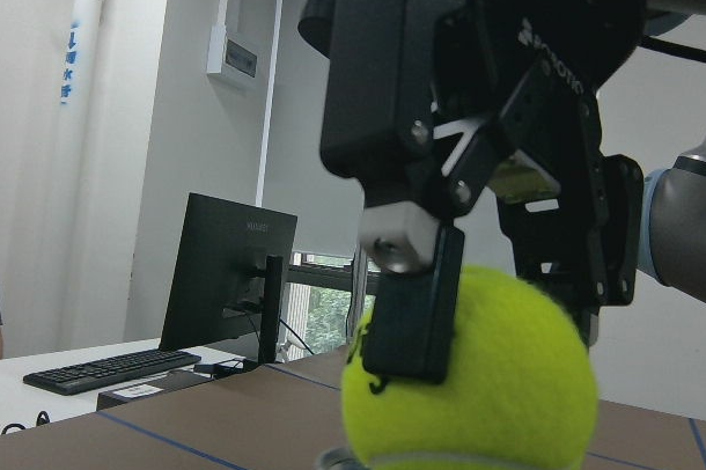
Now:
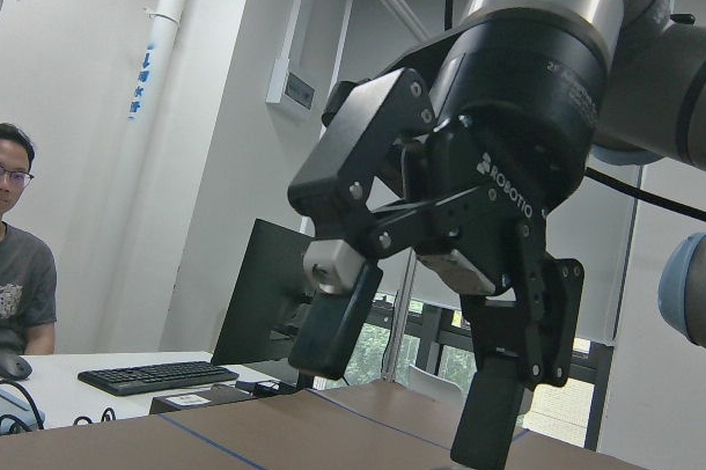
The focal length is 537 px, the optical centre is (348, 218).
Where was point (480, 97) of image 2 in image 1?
moved
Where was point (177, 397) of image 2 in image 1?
[126, 389]
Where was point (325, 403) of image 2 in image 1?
[285, 377]
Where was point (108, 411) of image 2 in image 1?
[42, 415]
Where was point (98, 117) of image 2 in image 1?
[29, 105]
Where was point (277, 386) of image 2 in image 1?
[241, 364]
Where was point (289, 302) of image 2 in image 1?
[240, 277]
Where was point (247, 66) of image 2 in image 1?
[181, 37]
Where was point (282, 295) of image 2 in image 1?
[231, 271]
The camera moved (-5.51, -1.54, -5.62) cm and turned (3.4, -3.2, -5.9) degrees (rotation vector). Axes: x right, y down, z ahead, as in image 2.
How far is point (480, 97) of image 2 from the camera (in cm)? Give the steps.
In image 1: it moved, so can't triangulate
Estimated depth ≈ 21.4 cm
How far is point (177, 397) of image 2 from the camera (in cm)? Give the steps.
In image 1: (126, 389)
Lens distortion: small
Without the rotation = (126, 389) rotated by (-3.4, 3.2, 5.9) degrees = (139, 398)
Parallax in x = 139 − 177 = -38 px
Pixels from centre = 139 − 348 = -209 px
Depth = (focal length × move right − pixels from centre × move ahead) / parallax = (537 × (-5.51) − (-209) × (-5.62)) / (-38) = (-2958.87 − 1174.58) / (-38) = -4133.45 / (-38) = 108.8 cm
